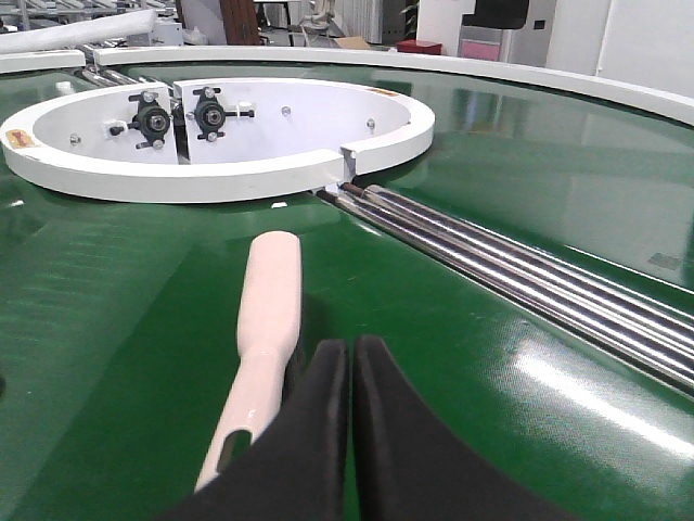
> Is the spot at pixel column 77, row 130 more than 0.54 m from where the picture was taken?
Yes
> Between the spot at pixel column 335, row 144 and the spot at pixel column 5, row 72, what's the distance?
~0.85 m
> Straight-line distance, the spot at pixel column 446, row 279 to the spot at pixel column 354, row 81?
~1.03 m
